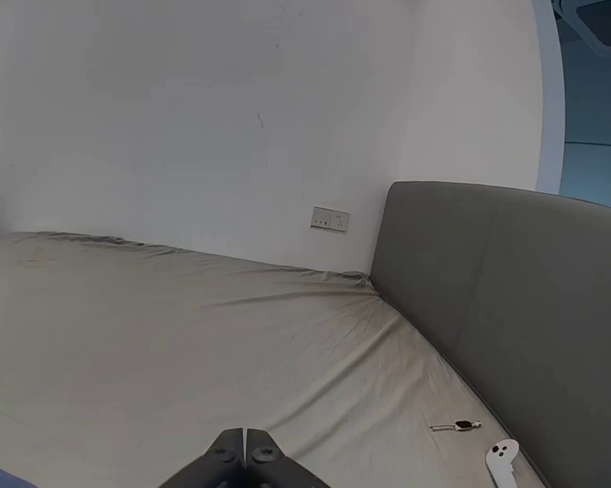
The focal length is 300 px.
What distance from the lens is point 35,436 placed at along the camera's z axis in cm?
22.4

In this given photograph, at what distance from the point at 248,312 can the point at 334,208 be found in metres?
0.775

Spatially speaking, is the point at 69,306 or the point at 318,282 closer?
the point at 69,306

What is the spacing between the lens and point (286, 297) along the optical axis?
1001 mm

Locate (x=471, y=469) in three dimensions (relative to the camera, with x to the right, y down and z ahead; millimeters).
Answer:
(315, 364, 371)

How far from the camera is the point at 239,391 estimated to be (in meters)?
0.470

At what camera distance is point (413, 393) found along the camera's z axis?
0.579 meters

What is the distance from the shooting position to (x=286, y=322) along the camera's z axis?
0.803 meters

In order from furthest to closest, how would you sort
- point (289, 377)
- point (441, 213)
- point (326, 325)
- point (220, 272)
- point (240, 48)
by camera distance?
1. point (240, 48)
2. point (220, 272)
3. point (441, 213)
4. point (326, 325)
5. point (289, 377)

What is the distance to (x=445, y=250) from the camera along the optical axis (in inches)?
34.63

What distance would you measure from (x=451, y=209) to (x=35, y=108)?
1957mm

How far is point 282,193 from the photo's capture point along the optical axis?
1.374 m

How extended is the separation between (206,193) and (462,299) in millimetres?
1111

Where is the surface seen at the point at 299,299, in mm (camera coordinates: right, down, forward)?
(-17, 186, 1004)

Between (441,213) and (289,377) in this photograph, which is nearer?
(289,377)

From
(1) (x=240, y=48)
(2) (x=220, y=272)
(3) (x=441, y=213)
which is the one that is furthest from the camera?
(1) (x=240, y=48)

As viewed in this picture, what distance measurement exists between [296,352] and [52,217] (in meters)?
1.452

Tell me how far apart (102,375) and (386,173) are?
55.03 inches

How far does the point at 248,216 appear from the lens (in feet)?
4.492

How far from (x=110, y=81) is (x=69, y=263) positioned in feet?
3.061

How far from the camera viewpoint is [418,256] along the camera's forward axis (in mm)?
1041

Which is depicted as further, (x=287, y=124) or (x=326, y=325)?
(x=287, y=124)

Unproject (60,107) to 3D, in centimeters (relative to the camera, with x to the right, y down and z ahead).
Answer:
(-118.0, -78.8, 109.1)
